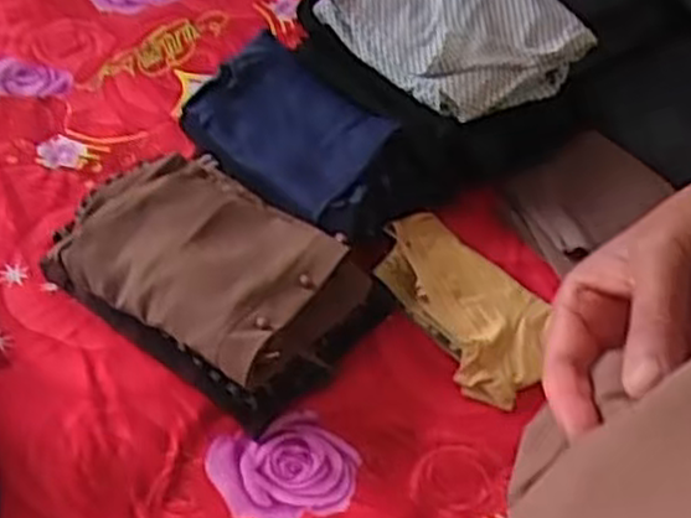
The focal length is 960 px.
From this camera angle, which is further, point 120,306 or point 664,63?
point 664,63

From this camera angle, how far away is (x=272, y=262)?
3.059ft

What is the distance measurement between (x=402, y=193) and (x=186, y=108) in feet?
0.99

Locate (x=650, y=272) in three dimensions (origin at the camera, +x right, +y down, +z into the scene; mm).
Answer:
(113, 5, 355)

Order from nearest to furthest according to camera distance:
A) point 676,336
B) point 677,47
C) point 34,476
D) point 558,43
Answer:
point 676,336, point 34,476, point 558,43, point 677,47

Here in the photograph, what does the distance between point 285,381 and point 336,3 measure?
0.46 meters

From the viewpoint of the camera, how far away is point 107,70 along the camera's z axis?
127.4 centimetres

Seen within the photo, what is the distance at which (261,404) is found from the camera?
3.054ft

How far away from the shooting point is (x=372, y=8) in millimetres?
1117

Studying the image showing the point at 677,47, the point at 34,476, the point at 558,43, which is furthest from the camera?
the point at 677,47

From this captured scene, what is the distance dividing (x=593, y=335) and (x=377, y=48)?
0.78 m

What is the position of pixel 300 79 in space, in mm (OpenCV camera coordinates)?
(-53, -211, 1130)

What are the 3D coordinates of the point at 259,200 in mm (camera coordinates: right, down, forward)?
(-91, -63, 1027)

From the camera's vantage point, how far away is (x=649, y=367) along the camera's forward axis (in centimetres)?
34.2

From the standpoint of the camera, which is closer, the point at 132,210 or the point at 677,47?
the point at 132,210

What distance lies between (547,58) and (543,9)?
0.07 metres

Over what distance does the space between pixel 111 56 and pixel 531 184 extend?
60.7 cm

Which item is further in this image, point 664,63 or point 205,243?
point 664,63

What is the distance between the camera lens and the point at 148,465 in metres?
0.91

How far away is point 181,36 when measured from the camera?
4.283ft

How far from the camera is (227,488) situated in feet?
2.92

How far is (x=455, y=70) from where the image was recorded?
1.02m
